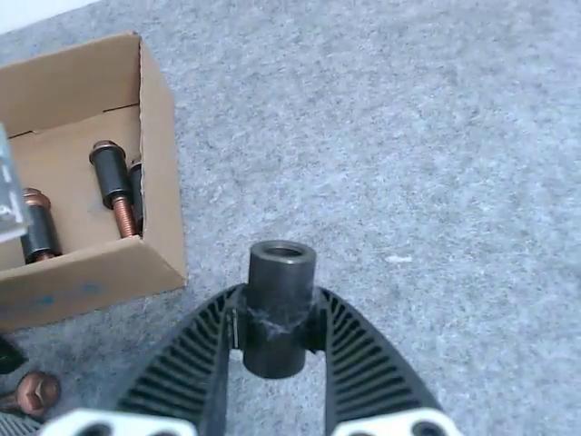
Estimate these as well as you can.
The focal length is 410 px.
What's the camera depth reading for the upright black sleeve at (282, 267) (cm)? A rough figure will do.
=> Looks like 11 cm.
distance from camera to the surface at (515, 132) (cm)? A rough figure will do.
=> It's roughly 24 cm from the lens.
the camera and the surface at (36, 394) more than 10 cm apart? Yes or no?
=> Yes
